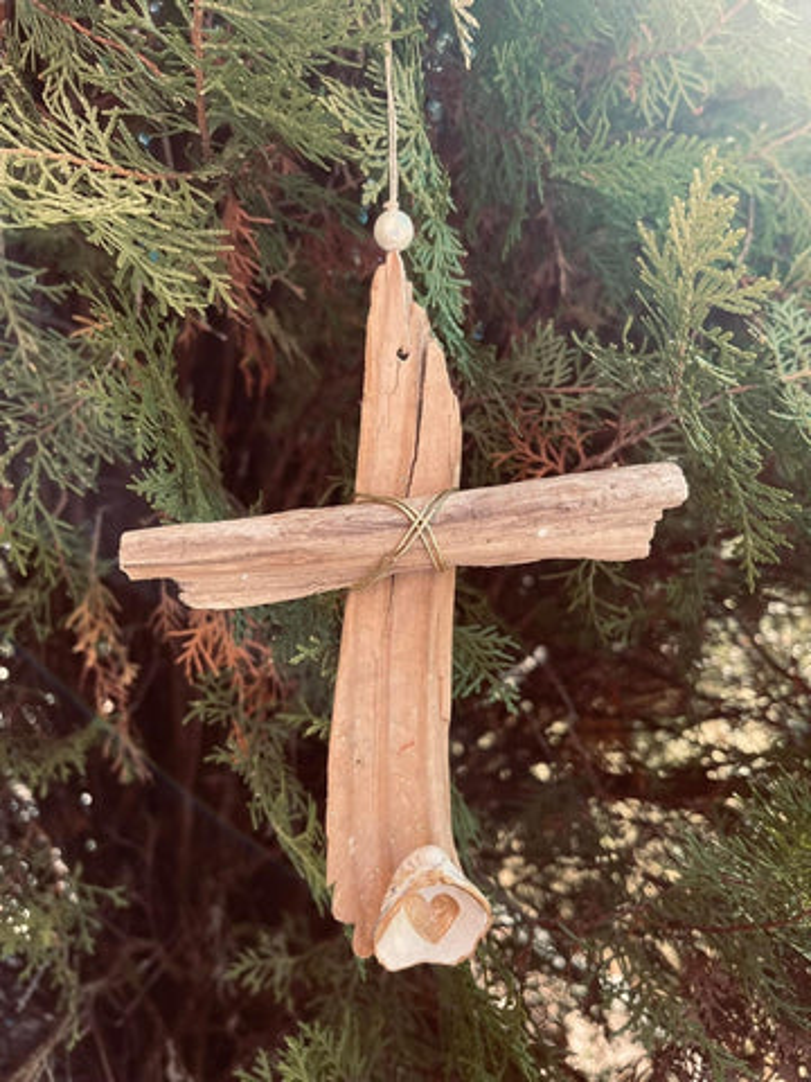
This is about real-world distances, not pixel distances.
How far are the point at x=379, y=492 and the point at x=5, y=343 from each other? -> Approximately 14.8 cm
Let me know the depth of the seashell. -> Approximately 40.7 cm
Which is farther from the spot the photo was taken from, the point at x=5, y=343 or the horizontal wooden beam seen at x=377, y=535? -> The point at x=5, y=343
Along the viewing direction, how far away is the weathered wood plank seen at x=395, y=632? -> Approximately 42.2 cm
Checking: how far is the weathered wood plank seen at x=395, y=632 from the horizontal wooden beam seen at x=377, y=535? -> Approximately 2.9 cm
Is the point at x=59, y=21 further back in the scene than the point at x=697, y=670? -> No
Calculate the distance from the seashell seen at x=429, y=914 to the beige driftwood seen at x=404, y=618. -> Approximately 7.7 cm
